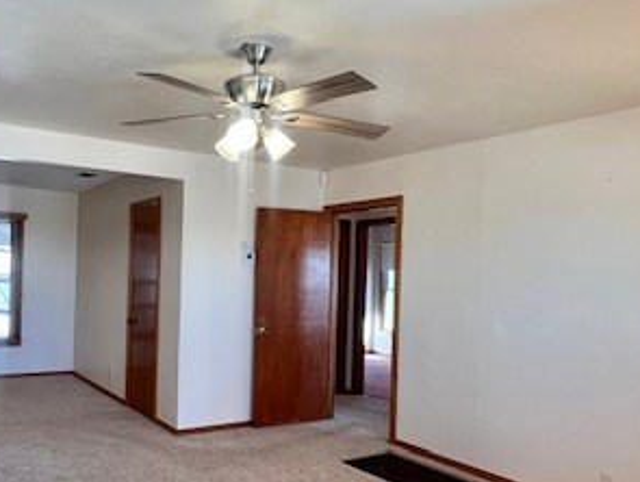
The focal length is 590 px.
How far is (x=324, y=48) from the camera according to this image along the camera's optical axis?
2.75 meters

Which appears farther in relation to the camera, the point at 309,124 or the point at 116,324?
the point at 116,324

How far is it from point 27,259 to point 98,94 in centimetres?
434

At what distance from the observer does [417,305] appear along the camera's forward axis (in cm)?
497

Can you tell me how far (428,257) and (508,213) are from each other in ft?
2.47

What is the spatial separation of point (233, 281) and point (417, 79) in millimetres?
2648

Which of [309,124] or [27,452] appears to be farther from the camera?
[27,452]

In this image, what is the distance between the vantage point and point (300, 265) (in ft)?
18.4

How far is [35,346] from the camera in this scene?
22.5 feet

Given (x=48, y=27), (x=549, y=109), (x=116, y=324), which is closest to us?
(x=48, y=27)

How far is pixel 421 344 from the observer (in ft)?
16.1

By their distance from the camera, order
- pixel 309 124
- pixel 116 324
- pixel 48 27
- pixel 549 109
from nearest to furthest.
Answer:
pixel 48 27 < pixel 309 124 < pixel 549 109 < pixel 116 324

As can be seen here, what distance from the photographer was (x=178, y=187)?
5.01 m

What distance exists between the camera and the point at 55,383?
6.46 m

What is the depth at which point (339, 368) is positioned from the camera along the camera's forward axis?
7321 mm

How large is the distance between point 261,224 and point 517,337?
2309 mm

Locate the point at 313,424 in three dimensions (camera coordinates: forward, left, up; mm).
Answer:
(5519, 102, -1740)

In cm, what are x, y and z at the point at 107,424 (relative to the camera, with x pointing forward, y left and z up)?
(495, 193, -166)

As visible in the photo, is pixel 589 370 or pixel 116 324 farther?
pixel 116 324

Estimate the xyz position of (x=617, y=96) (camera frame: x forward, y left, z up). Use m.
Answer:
(3.60, -1.55, 0.76)

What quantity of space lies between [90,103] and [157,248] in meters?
2.11

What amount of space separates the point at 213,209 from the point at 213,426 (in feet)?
6.32

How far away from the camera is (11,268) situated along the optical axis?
665 centimetres
